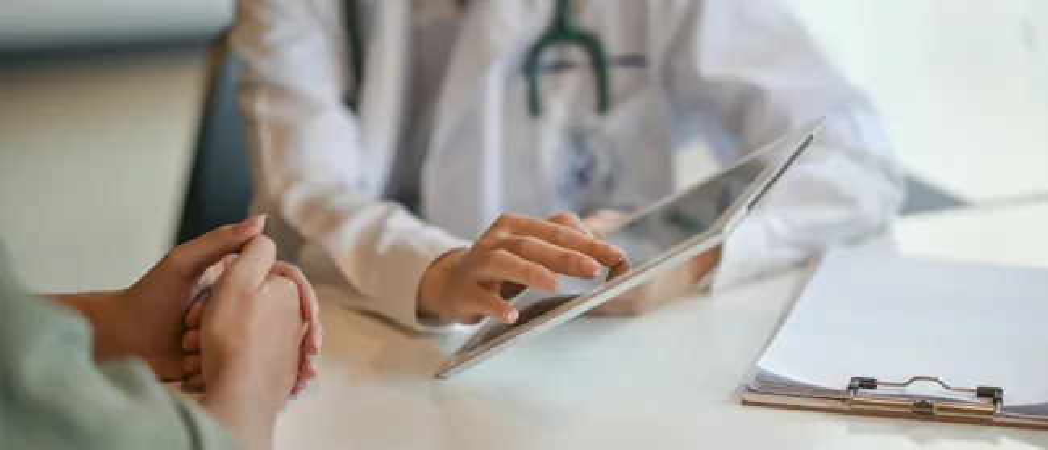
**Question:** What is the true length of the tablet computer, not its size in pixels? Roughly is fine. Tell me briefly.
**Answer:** Roughly 0.25 m at its longest.

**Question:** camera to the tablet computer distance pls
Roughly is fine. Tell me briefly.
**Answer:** Looks like 1.05 m.

